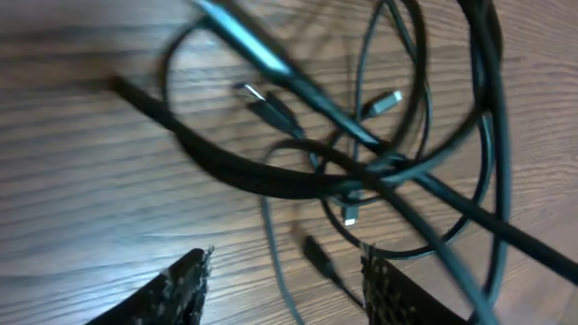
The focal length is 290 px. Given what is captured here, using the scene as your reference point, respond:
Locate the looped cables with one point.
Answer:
[362, 162]

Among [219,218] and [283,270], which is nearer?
[219,218]

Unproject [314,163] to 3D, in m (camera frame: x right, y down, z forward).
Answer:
(0.016, 0.001, 0.197)

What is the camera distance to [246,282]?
19.8 cm

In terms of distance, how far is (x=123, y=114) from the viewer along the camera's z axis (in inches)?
5.36

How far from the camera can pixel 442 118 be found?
0.255 metres

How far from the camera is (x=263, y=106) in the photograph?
16.7 centimetres

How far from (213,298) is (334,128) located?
0.449 feet

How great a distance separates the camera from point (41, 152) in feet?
0.410

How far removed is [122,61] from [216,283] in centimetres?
13.8

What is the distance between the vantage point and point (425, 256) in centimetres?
30.4

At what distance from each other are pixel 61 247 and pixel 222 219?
78mm

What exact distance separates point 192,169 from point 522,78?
341 millimetres

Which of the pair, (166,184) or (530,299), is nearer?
(166,184)

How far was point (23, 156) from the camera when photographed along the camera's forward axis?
12.3cm

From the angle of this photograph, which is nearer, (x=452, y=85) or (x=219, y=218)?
(x=219, y=218)

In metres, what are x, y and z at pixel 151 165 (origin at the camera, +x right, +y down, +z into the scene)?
(-0.070, 0.001, 0.148)

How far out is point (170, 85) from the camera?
0.469ft
